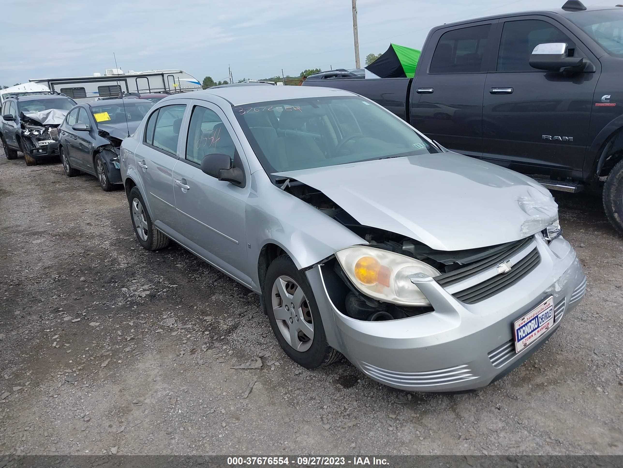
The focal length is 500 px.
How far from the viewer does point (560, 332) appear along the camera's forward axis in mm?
3145

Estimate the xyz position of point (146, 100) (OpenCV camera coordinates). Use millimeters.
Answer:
(-3318, -2684, 10023)

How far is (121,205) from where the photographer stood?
788cm

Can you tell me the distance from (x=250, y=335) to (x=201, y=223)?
3.14ft

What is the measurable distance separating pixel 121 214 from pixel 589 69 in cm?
608

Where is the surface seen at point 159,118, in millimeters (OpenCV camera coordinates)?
(-1470, -1113, 4793)

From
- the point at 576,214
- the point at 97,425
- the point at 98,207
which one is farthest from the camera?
the point at 98,207

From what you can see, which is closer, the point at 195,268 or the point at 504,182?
the point at 504,182

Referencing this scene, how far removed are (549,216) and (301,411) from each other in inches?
68.2

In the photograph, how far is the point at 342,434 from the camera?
247 centimetres

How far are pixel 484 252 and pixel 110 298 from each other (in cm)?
323

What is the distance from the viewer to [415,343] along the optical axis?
221 cm

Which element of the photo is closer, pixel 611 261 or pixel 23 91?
pixel 611 261

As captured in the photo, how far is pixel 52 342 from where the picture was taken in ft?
11.9

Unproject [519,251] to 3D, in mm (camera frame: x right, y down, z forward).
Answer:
(1074, 92, 2572)

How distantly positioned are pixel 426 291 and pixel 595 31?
374 centimetres

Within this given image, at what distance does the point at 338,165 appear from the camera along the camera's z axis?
3344 mm

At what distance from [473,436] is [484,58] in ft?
13.6

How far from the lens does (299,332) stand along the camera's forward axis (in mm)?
2928

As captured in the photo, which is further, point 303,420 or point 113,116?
point 113,116

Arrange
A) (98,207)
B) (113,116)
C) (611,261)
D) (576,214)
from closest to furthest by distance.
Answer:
(611,261) < (576,214) < (98,207) < (113,116)

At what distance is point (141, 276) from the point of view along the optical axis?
15.6 ft

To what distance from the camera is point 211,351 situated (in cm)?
334
